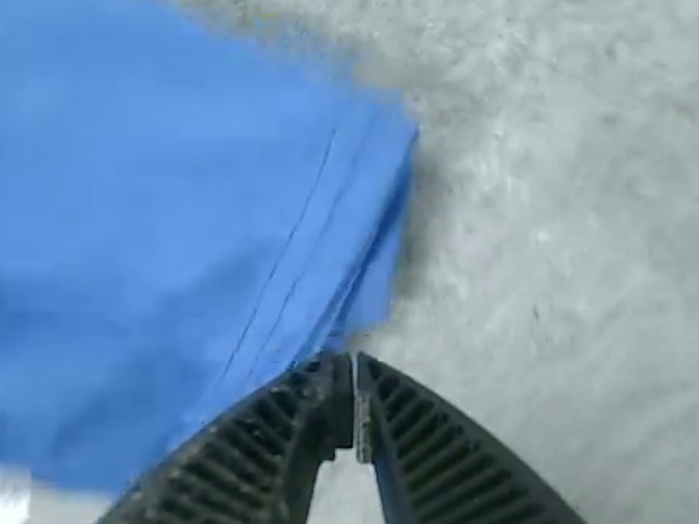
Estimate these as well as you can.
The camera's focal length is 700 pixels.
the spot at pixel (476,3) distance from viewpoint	7.8 inches
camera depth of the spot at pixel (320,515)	9.8 inches
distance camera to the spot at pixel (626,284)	8.8 inches
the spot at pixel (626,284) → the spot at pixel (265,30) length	5.3 inches
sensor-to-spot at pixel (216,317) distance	8.8 inches
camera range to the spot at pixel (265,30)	7.9 inches
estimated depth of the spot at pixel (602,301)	8.8 inches
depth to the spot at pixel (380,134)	8.0 inches
